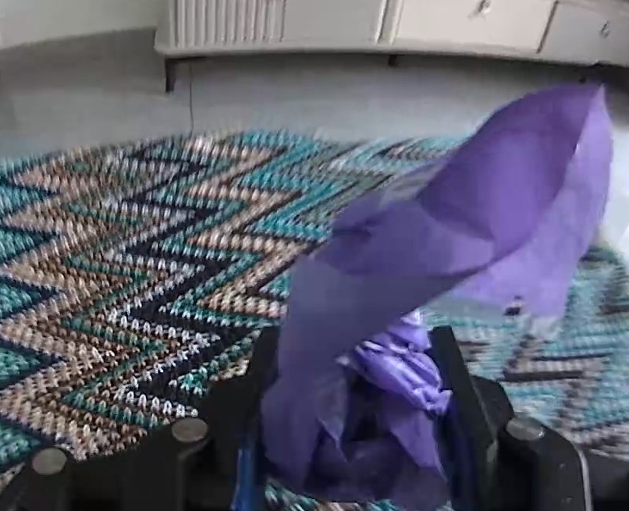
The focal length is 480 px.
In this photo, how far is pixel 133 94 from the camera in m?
1.248

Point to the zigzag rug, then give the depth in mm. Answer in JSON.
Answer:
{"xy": [14, 282], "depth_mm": 228}

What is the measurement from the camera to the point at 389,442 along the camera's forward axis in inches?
3.31

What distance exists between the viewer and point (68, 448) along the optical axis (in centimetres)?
17.7

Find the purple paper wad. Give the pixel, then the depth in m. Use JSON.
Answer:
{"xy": [389, 313], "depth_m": 0.073}

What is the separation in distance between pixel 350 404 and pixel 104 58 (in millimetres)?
1621

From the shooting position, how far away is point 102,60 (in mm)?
1376

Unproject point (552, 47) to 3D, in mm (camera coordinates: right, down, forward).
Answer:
(837, -730, 1436)

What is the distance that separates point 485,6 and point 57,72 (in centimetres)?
138.9

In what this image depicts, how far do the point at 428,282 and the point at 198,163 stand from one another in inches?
10.24

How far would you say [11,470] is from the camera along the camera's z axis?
16.5 centimetres

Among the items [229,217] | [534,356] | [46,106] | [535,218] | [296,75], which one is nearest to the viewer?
[535,218]

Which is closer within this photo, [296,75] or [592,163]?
[592,163]

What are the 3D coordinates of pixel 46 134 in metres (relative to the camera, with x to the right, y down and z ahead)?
(-0.715, -0.300, 1.097)

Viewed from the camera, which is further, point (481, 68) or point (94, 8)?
point (481, 68)

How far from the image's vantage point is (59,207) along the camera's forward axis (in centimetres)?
26.5

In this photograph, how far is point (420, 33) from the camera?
132.0 cm

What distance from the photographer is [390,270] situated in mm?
71

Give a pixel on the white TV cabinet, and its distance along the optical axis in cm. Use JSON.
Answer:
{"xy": [404, 8], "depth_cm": 124.7}

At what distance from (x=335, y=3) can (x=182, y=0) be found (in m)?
0.421
